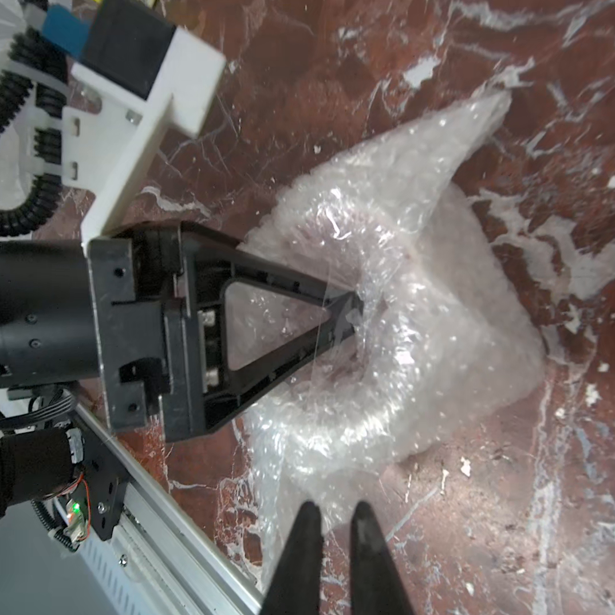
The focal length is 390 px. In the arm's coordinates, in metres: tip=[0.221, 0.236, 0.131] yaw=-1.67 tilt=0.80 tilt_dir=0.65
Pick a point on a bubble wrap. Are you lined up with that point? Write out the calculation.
Bubble wrap: pixel (373, 224)
Going straight down, the gripper lands at: (474, 423)
Offset right in the image ≈ -0.010 m
Offset up in the image ≈ 0.077 m
Image right, in the arm's axes = (cos(yaw), sin(yaw)) = (cos(-1.67), sin(-1.67)) = (-0.099, -0.995)
Image up, in the arm's axes = (-sin(yaw), cos(yaw)) = (0.995, -0.099)
Move = offset right × image right + offset up × image up = -0.010 × (-0.099, -0.995) + 0.077 × (0.995, -0.099) = (0.078, 0.002) m
New position = tip + move = (0.221, 0.236) + (0.078, 0.002) = (0.299, 0.238) m
Distance to move = √(0.078² + 0.002²) = 0.078 m
Lined up (within 0.02 m)? 0.078 ≥ 0.02, so no
